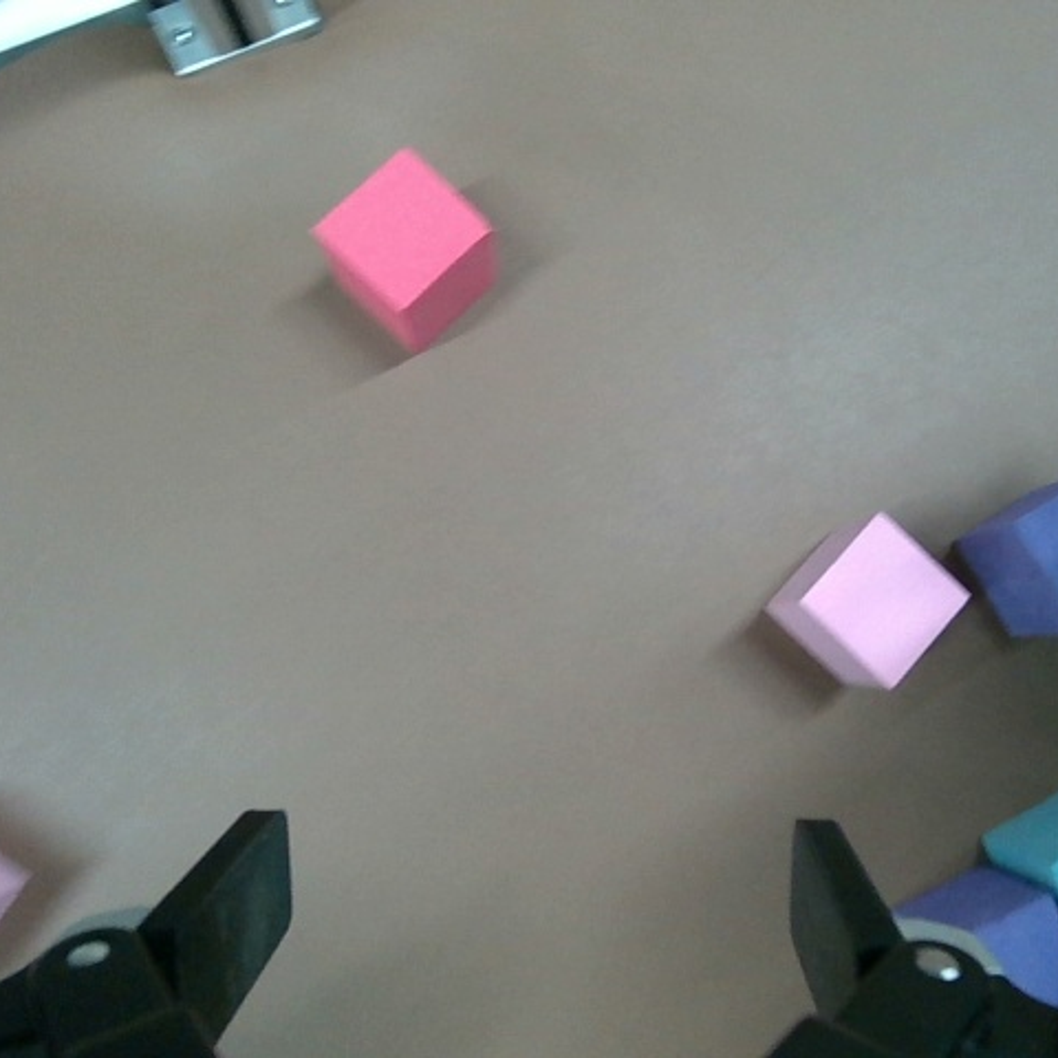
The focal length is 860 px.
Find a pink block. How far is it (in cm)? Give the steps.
Pixel: (408, 247)
Opposite edges: (356, 191), (465, 309)
Size in pixels = sqrt((465 - 356)^2 + (309 - 191)^2) = 161 px
Physical size: about 7.8 cm
Depth = focal length * physical size / size in pixels = 860 * 7.8 / 161 = 41.7 cm
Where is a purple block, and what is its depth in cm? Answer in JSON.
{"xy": [988, 902], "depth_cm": 40.8}
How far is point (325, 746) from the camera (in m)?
0.431
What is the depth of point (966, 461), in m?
0.477
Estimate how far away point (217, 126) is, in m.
0.465
